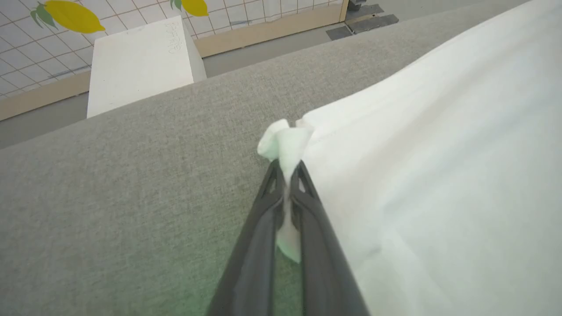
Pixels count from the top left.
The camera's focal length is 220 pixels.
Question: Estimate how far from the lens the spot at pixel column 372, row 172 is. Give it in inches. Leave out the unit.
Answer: 4.5

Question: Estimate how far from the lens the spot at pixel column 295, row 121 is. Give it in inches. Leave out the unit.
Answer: 5.1

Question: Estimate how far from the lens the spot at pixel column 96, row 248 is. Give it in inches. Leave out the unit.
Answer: 4.2

